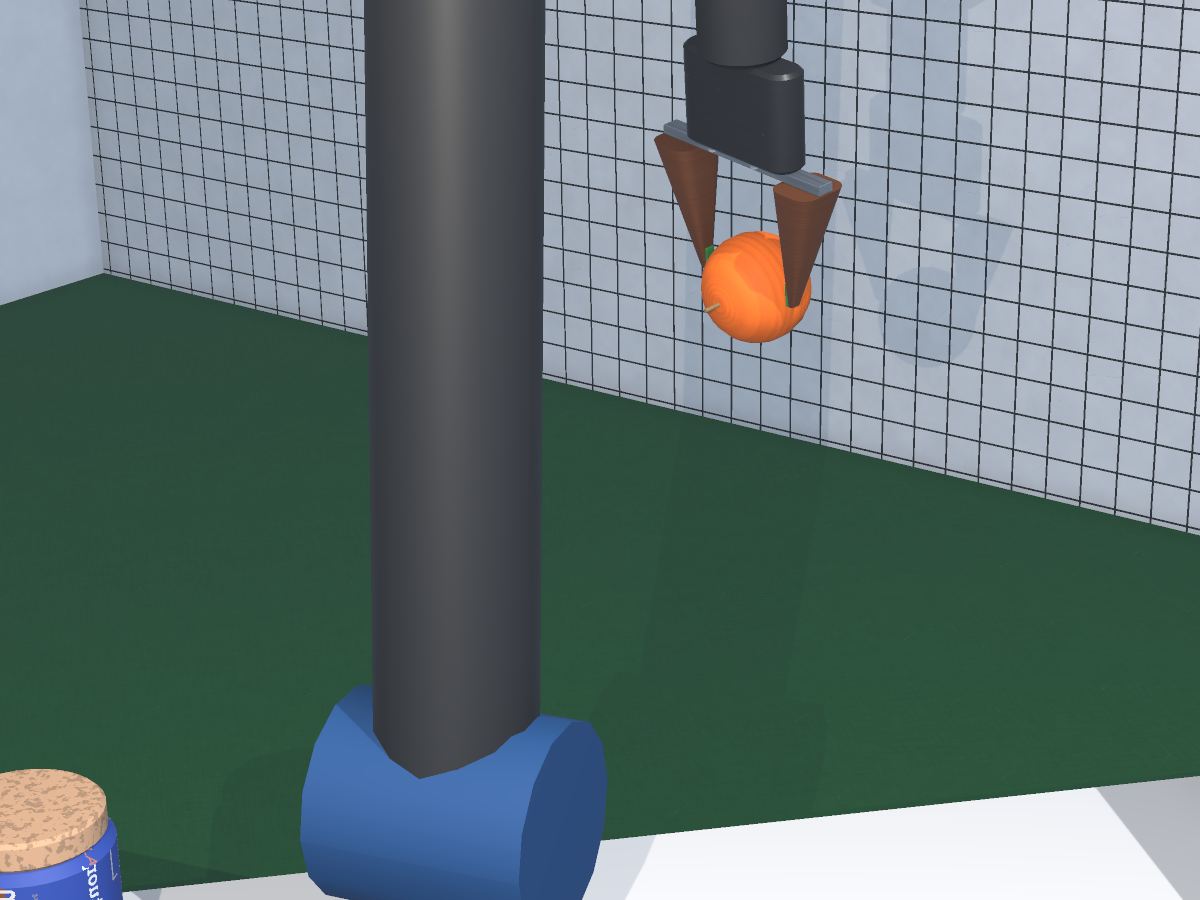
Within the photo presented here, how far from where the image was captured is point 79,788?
1.223 m

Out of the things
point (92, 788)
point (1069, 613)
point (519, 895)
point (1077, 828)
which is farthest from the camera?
point (1069, 613)

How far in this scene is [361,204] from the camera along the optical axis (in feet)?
14.308

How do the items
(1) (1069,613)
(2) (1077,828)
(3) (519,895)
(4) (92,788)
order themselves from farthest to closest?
(1) (1069,613), (2) (1077,828), (4) (92,788), (3) (519,895)

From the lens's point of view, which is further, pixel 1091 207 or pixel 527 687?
pixel 1091 207

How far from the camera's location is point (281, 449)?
154.38 inches

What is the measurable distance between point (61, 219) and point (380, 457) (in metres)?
3.783

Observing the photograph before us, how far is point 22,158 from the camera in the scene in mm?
4629

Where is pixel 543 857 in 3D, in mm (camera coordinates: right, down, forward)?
(-25, 180, 1117)

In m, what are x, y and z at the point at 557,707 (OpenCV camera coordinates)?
(-0.052, 0.312, 3.067)

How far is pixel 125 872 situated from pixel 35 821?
1567mm

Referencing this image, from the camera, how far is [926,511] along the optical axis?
143.11 inches

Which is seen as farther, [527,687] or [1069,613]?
[1069,613]

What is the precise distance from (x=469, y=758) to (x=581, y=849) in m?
0.084

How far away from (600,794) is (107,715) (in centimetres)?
199.4

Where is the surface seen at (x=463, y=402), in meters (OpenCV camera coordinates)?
(-0.057, -0.020, 1.064)

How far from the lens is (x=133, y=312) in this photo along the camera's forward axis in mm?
4602

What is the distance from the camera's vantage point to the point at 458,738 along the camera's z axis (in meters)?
1.106

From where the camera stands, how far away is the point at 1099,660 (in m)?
3.163

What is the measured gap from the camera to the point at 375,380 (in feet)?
3.550

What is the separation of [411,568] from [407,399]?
0.247ft

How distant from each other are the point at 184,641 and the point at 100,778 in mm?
374
